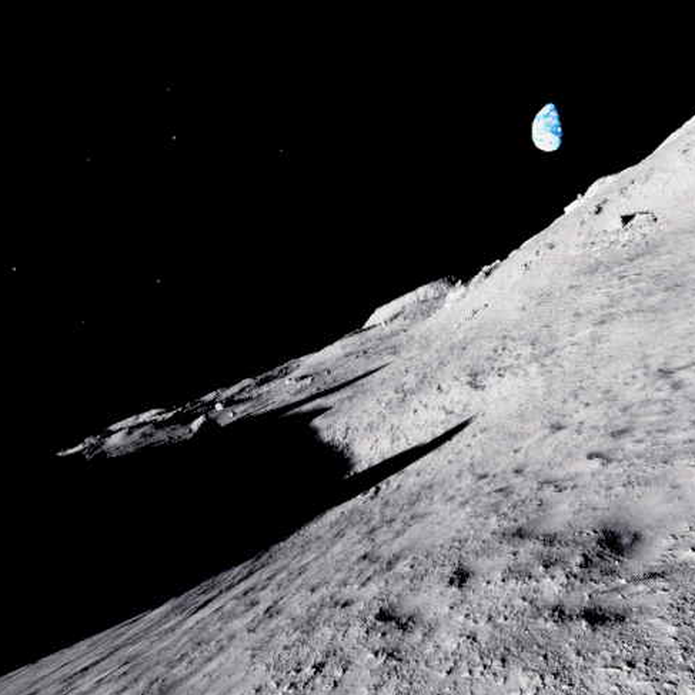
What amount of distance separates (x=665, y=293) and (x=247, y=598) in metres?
24.0

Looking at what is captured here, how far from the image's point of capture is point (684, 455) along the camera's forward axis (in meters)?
6.14

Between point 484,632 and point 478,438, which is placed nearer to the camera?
point 484,632

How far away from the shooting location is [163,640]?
10.9m

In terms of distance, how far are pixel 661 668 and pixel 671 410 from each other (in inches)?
282

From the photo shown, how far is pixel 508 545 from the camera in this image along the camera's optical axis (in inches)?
242

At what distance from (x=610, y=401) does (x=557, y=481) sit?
5746 millimetres

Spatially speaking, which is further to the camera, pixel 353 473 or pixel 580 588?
pixel 353 473

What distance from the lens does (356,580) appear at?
8.17 meters

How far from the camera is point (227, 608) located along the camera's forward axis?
1122cm

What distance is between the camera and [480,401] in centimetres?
2780

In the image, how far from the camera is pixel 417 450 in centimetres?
2587

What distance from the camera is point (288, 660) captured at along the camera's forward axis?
586 centimetres

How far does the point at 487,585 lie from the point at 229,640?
5299mm

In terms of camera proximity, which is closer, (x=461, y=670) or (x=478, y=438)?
(x=461, y=670)

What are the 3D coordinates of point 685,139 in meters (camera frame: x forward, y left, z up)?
(54.14, -41.44, 25.53)

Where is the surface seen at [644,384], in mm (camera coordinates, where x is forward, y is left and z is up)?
(12095, -7962, -990)

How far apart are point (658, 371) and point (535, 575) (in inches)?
401

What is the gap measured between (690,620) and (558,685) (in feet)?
3.38

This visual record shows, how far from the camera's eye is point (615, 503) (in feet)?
19.1

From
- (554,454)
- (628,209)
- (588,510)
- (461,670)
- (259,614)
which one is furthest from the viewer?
(628,209)

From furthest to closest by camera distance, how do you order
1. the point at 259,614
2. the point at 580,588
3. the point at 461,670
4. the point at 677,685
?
the point at 259,614 > the point at 580,588 > the point at 461,670 > the point at 677,685

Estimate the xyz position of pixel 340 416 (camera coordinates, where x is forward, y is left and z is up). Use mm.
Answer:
(48989, 731, -7268)
